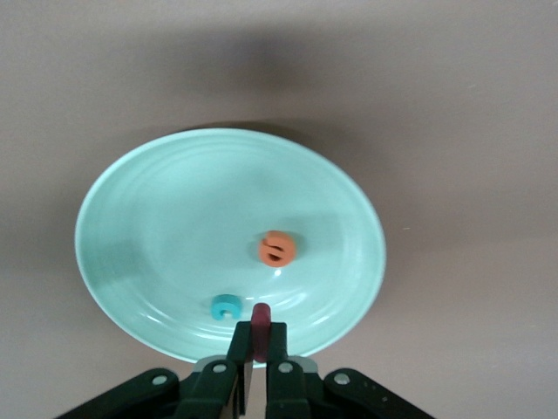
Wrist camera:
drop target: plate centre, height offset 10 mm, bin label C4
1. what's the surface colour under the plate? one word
Grey
2. How far from the camera would you say the spot at pixel <71, 44> is? Answer in a sentence.
The range from the camera to the spot at pixel <71, 44> is 172 mm.
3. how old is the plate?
can't tell from a photo
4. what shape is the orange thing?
round, with a curved slot
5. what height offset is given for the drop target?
10 mm
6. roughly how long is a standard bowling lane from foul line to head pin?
It's about 18.3 metres, or 60 feet.
